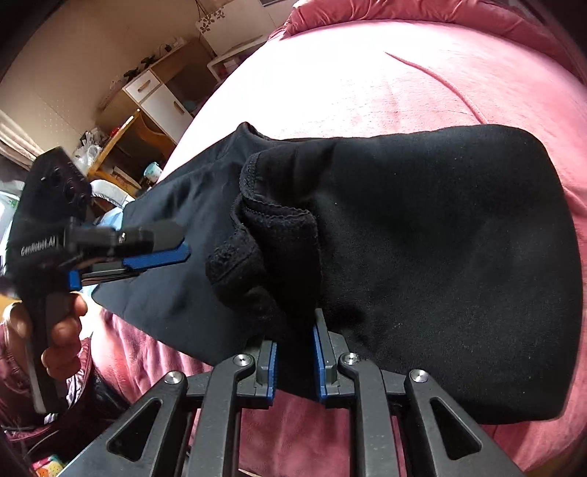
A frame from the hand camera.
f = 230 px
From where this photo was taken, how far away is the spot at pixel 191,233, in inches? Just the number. 9.1
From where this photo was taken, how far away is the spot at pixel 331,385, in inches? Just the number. 2.8
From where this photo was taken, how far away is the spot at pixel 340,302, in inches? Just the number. 5.5
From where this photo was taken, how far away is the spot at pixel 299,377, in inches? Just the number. 5.0
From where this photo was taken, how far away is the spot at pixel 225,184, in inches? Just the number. 9.2
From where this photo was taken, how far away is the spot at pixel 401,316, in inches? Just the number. 5.0
